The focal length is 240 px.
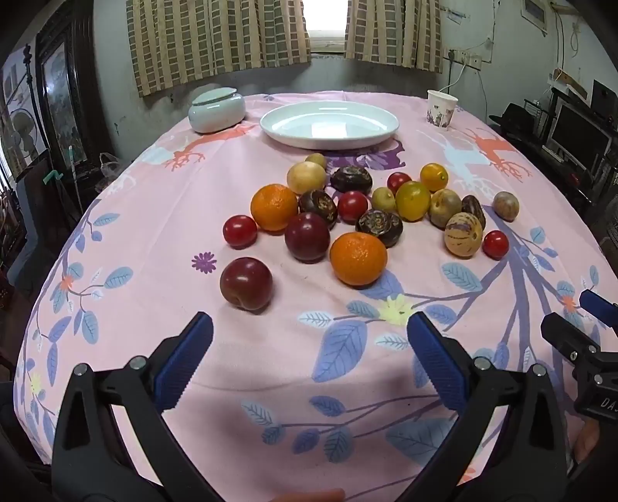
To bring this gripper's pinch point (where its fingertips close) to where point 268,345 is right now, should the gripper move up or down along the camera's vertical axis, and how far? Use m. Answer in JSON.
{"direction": "down", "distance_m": 0.035}

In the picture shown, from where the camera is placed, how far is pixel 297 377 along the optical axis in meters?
0.138

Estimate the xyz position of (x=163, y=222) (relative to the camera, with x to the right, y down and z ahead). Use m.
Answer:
(-0.177, -0.028, 0.251)

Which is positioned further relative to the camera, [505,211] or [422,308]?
[505,211]

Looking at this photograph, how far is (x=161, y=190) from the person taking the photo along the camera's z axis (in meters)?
0.300

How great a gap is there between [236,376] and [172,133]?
22.75 inches

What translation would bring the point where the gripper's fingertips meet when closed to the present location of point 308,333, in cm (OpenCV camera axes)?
(0.0, 2.7, 2.6)

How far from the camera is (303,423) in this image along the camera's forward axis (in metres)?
0.117

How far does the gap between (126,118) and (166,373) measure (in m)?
1.636

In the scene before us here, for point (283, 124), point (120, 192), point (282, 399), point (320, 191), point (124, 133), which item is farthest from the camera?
point (124, 133)

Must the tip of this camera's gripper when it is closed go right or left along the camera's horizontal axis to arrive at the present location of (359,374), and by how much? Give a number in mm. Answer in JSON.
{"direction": "right", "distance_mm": 33}

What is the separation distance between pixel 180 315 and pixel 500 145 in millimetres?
634

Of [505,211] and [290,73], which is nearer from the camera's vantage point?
[505,211]

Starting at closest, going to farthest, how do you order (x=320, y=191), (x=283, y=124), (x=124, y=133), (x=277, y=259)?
(x=277, y=259) → (x=320, y=191) → (x=283, y=124) → (x=124, y=133)

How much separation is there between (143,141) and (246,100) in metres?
1.023

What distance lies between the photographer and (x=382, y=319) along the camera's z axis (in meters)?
0.165

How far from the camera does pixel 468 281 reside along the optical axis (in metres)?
0.181

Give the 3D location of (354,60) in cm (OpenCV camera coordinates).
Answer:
(21.6, -88.2, 86.7)

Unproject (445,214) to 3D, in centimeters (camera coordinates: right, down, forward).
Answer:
(13.7, -3.0, 21.0)

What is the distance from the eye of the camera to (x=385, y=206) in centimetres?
23.4

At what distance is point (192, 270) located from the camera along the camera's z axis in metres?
0.202

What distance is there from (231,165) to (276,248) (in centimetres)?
18.8

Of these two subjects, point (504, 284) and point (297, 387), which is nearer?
point (297, 387)

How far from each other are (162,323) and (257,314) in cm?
8.5

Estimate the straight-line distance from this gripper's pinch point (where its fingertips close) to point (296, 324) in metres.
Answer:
0.040

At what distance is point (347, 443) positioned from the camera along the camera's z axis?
0.345ft

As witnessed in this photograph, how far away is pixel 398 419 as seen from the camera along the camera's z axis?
4.38 inches
